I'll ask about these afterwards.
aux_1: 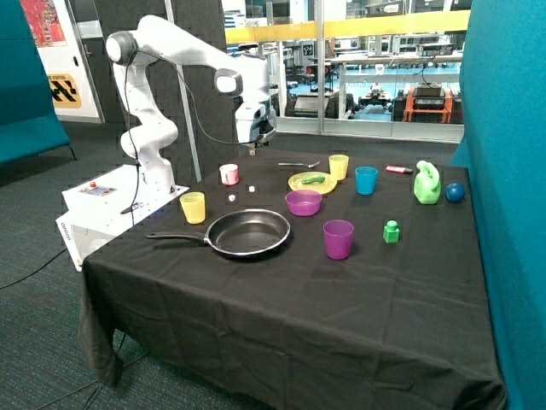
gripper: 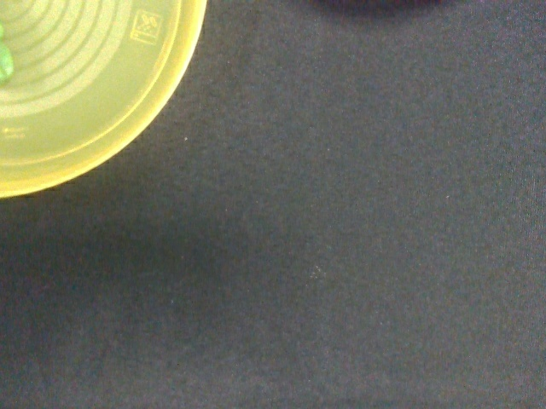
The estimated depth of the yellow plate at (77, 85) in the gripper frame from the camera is 225mm.
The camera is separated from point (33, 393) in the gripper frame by 229mm.
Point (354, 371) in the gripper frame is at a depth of 227mm.
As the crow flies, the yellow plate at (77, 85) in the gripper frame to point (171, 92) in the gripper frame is 46mm.
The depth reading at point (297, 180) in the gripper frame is 228mm.
